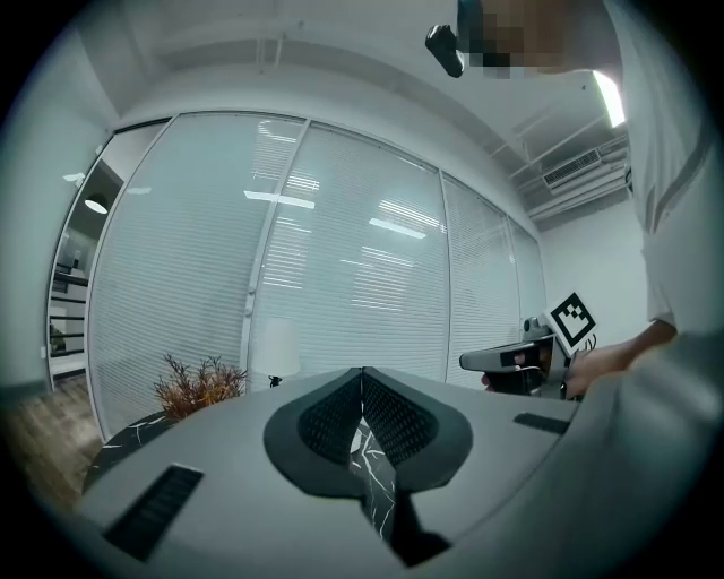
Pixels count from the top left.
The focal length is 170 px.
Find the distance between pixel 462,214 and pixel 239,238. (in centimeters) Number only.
153.2
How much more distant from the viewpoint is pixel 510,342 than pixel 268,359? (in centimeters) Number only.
80.6
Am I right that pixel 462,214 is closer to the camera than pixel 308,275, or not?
No.
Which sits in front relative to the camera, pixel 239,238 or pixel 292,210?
pixel 239,238
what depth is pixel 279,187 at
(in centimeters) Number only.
74.2
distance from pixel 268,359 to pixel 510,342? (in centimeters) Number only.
186.8
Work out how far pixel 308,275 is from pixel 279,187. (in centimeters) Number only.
48.4
